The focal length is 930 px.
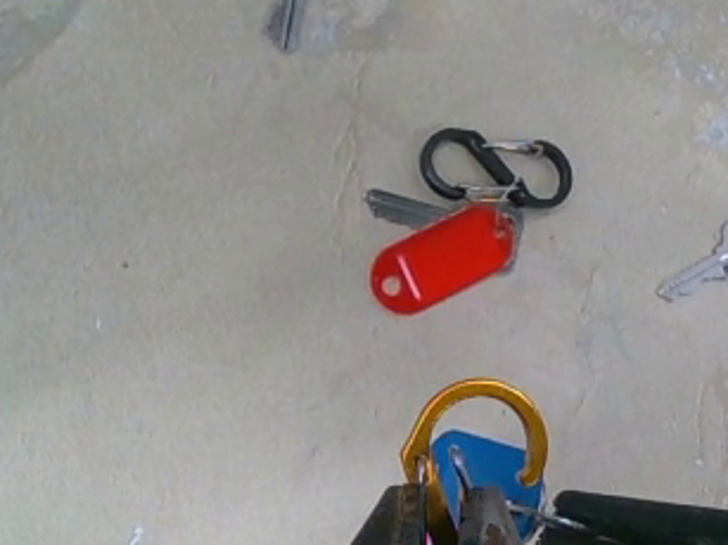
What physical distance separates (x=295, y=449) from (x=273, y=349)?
0.099ft

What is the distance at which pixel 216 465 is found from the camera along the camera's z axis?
26.7 cm

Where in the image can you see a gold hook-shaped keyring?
(492, 406)

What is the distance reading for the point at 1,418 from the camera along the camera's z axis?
25.2 centimetres

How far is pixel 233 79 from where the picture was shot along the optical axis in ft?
0.899

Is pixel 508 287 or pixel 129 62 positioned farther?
pixel 508 287

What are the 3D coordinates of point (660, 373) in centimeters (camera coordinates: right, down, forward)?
(10.4, 3.5, 31.3)

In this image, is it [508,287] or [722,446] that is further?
[722,446]

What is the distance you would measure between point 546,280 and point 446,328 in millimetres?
39

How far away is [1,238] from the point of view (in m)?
0.255

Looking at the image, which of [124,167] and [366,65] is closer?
[124,167]

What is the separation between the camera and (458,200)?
0.941 ft

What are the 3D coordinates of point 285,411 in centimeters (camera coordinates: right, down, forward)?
(-2.2, 4.1, 27.4)

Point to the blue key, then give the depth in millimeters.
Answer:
(492, 470), 148 millimeters

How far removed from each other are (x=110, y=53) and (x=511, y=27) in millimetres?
122

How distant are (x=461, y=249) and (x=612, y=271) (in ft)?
0.194

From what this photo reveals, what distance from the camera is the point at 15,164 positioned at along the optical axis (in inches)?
10.11

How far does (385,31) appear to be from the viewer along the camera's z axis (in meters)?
0.288

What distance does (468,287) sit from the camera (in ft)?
0.959
